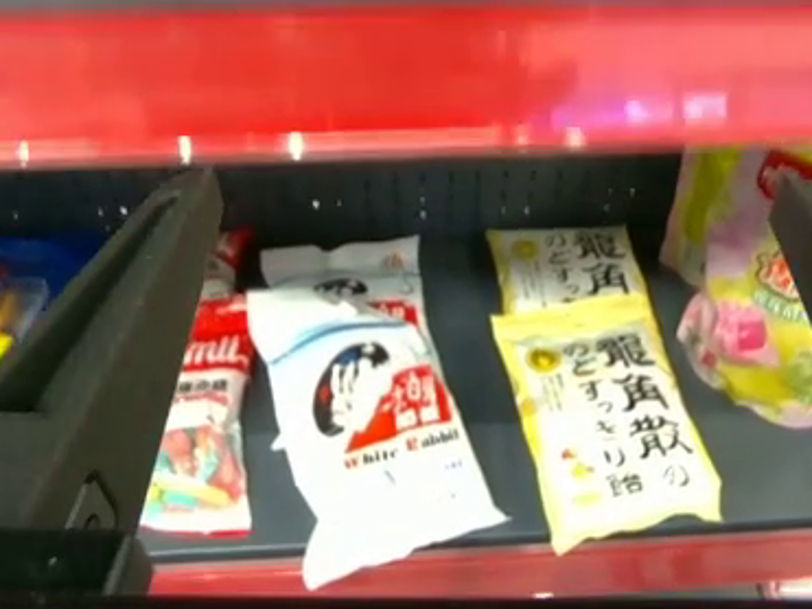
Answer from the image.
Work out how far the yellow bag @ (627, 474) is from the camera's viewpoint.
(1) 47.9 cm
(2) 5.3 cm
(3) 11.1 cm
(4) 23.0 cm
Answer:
1
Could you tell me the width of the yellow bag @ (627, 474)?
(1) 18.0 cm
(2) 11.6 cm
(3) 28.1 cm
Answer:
2
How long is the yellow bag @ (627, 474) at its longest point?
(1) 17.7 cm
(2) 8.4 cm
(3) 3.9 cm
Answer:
1
